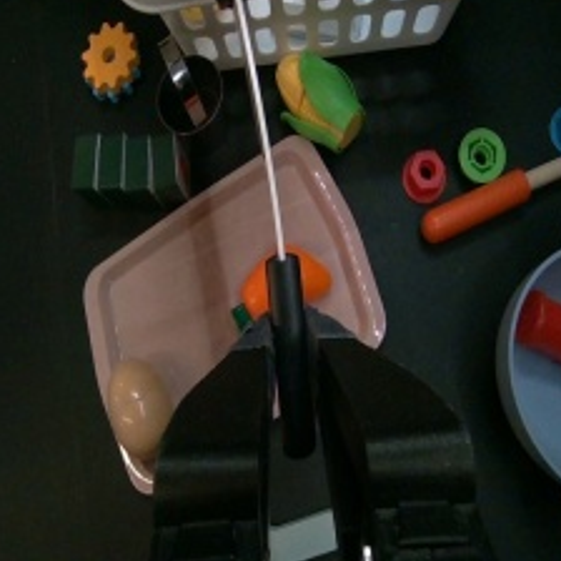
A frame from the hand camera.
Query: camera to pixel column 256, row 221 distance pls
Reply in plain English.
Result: Estimated at 13.4 in.
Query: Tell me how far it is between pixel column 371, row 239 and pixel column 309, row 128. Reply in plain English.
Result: They're about 3.4 in apart.
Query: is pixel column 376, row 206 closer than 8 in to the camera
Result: no
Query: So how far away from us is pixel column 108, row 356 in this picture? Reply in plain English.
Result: Roughly 12.7 in.
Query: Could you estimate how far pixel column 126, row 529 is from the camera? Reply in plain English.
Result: The depth is 11.9 in.
